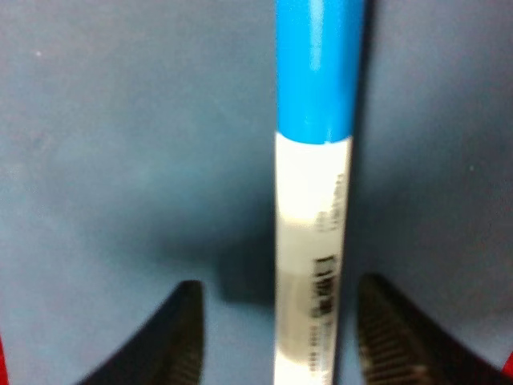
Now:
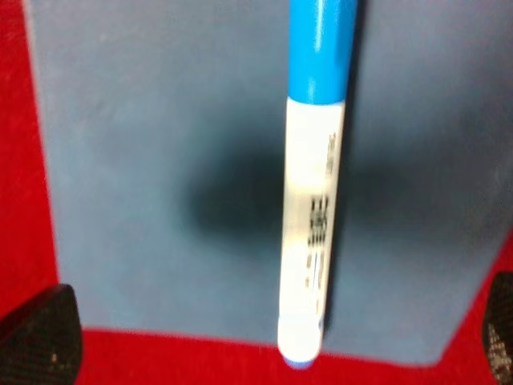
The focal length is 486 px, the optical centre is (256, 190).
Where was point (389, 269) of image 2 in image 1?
hidden
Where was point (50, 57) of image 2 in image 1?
out of view
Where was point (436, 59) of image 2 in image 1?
[460, 75]
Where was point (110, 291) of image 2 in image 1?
[71, 346]
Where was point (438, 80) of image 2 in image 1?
[461, 101]
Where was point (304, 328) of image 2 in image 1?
out of view
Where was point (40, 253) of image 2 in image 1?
out of view
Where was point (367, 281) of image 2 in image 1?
hidden
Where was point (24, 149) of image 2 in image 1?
out of view
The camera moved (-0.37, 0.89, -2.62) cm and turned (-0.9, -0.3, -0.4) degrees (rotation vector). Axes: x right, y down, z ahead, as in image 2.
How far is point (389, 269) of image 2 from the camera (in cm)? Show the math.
Match in image 1: hidden, so can't triangulate
Depth ≈ 17.2 cm
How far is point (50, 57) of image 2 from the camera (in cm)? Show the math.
Match in image 1: out of view, so can't triangulate
Depth ≈ 13.4 cm
